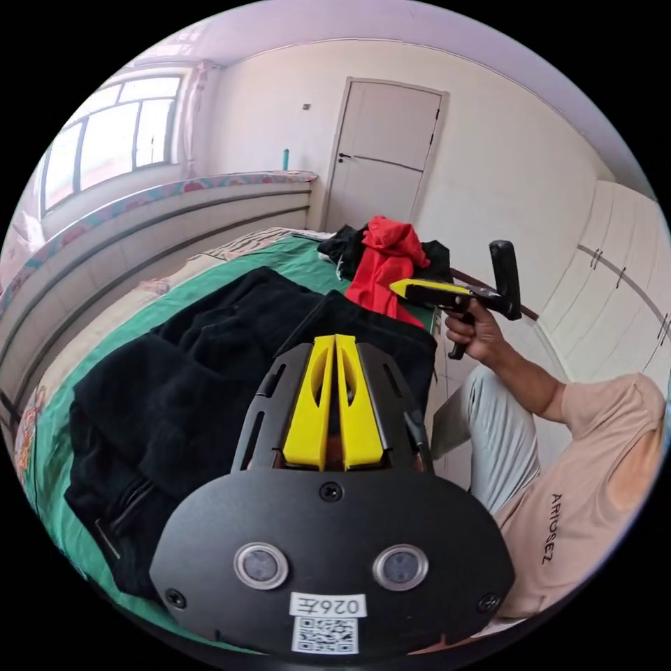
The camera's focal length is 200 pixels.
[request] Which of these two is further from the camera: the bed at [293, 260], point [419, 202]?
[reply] point [419, 202]
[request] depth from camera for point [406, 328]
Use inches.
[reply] 21.9 inches
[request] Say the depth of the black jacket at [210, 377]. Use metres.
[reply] 0.378 metres
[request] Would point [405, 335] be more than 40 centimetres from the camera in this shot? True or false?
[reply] true
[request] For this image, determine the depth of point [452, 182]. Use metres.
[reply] 1.645 metres
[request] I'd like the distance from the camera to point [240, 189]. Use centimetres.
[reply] 144.5 centimetres
